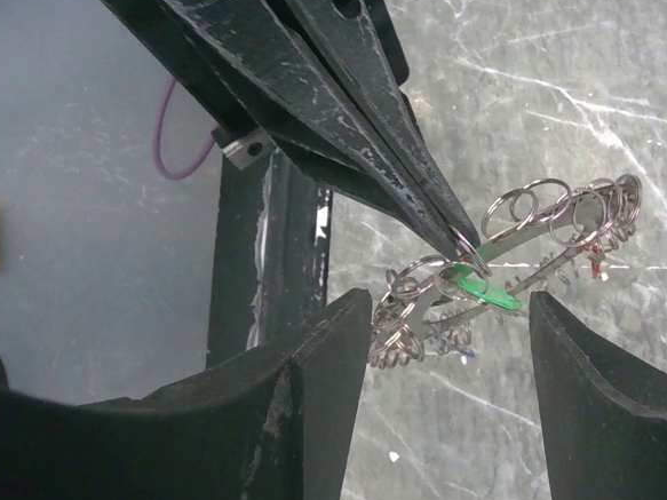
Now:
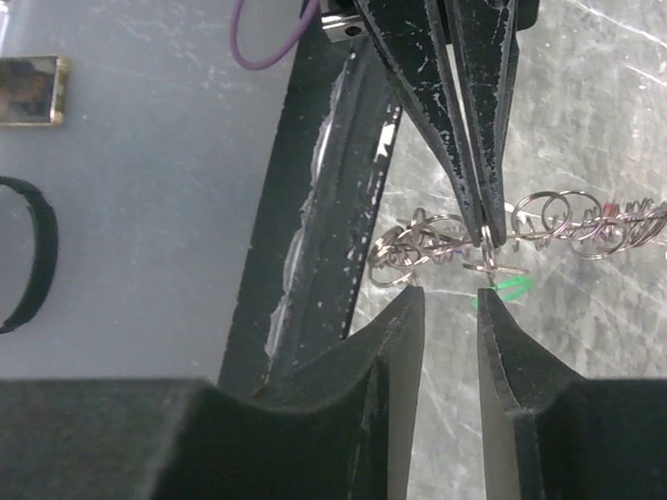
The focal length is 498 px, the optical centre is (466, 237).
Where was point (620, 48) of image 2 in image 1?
[519, 98]
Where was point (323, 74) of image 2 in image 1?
[251, 172]
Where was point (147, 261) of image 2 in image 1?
[105, 388]
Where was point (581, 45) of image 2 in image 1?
[484, 101]
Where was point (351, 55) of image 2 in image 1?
[275, 150]
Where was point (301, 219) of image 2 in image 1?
[254, 314]
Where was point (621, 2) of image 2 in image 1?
[511, 58]
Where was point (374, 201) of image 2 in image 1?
[322, 283]
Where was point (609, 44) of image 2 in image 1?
[508, 96]
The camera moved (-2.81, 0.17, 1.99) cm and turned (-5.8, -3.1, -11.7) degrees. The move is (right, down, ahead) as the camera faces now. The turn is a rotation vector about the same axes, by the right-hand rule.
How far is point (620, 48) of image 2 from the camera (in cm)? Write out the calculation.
Same point in image 1: (519, 98)
Lens distortion: small
With the camera's turn undone = (519, 98) rotated by (5.8, 3.1, 11.7) degrees = (582, 58)
Disparity in x = 582 - 620 = -38 px
Pixels from centre = 582 - 466 = 116 px
Depth = (focal length × move right - pixels from centre × move ahead) / disparity = (498 × (-2.81) - 116 × 1.99) / (-38) = (-1399.38 - 230.84) / (-38) = -1630.22 / (-38) = 42.9 cm
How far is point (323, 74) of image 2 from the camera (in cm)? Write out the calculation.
Same point in image 1: (251, 172)
Lens distortion: small
With the camera's turn undone = (251, 172) rotated by (5.8, 3.1, 11.7) degrees = (300, 82)
Disparity in x = 300 - 323 = -23 px
Pixels from centre = 300 - 466 = -166 px
Depth = (focal length × move right - pixels from centre × move ahead) / disparity = (498 × (-2.81) - (-166) × 1.99) / (-23) = (-1399.38 - (-330.34)) / (-23) = -1069.04 / (-23) = 46.5 cm
